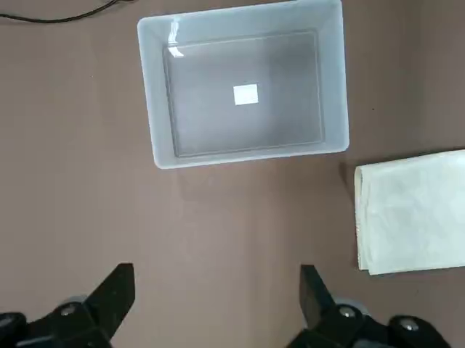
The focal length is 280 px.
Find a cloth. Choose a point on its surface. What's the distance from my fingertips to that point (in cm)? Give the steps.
Where the fingertips would meet: pixel (218, 269), depth ≈ 15.6 cm
Cloth: pixel (410, 199), depth ≈ 55.9 cm
Forward = object depth - fingertip depth = 55.9 - 15.6 = 40.3 cm
Right of the fingertips ≈ 36.2 cm
Down from the fingertips ≈ -0.9 cm
Total distance = sqrt(forward^2 + right^2 + down^2) = sqrt(40.3^2 + 36.2^2 + (-0.9)^2) = 54.2 cm
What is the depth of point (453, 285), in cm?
59.0
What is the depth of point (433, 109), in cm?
54.8
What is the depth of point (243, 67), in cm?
54.8
